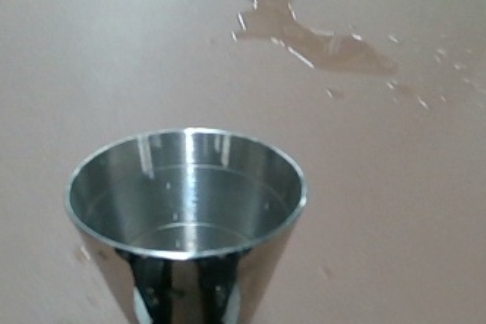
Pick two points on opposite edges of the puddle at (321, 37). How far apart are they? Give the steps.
True size ≈ 13.0 cm
Edge pixels: (248, 10), (395, 65)
Size in pixels = √((395 - 248)² + (65 - 10)²) = 157 px
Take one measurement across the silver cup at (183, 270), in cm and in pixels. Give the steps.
True size ≈ 3.9 cm
Edge pixels: (79, 230), (259, 299)
Size in pixels = √((259 - 79)² + (299 - 230)²) = 193 px
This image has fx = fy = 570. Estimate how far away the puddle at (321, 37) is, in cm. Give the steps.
Distance = focal length × true size / size in pixels = 570 × 13.0 / 157 = 47.2 cm
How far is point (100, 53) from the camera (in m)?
0.402
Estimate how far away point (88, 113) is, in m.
0.349
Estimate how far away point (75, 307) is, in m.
0.244
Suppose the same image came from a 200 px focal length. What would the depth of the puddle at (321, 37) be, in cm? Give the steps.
Distance = focal length × true size / size in pixels = 200 × 13.0 / 157 = 16.6 cm
